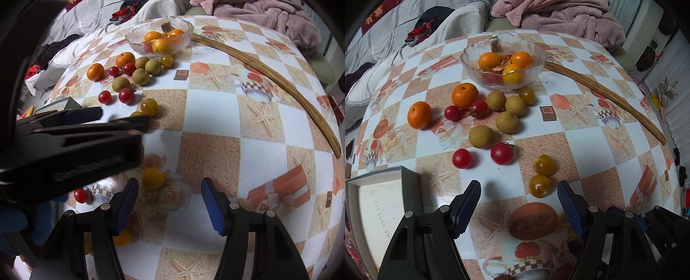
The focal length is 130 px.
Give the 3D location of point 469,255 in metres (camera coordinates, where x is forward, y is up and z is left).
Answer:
(0.100, -0.116, 0.053)

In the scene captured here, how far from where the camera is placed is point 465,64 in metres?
0.136

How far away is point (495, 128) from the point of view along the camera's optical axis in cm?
15.9

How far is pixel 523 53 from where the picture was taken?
0.571ft

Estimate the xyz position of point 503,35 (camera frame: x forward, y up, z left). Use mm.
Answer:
(174, 200, 27)

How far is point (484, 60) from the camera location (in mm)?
171

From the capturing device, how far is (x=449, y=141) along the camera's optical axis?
5.85 inches

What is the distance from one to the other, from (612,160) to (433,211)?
238 mm

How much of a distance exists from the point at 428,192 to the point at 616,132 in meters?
0.278

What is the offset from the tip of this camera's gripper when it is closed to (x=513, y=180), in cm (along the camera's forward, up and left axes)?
(0.6, 0.0, 0.5)

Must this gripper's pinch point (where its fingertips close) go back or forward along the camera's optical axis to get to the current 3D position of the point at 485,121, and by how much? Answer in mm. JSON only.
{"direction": "forward", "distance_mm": 32}

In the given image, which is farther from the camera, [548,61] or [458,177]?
[548,61]

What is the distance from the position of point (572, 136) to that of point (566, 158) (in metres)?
0.033

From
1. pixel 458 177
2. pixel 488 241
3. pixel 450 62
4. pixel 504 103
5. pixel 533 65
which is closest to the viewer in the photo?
pixel 488 241

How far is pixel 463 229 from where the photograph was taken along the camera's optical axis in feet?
0.230

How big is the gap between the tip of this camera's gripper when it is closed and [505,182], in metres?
0.015

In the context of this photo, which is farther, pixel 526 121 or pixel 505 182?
pixel 526 121

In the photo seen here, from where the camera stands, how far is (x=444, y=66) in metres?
0.208

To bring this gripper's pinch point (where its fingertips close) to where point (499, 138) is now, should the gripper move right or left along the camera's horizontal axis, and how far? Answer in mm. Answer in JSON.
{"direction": "left", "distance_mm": 22}

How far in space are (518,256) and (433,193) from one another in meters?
0.117

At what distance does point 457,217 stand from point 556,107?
175mm

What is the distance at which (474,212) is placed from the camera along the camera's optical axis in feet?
0.396

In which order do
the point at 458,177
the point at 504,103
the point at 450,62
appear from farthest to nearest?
the point at 450,62, the point at 504,103, the point at 458,177

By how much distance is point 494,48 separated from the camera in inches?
7.60

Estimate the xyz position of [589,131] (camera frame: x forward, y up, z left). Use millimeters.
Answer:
(167, 22, -99)

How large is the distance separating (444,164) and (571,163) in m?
0.148

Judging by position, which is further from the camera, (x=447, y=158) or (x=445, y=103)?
(x=445, y=103)
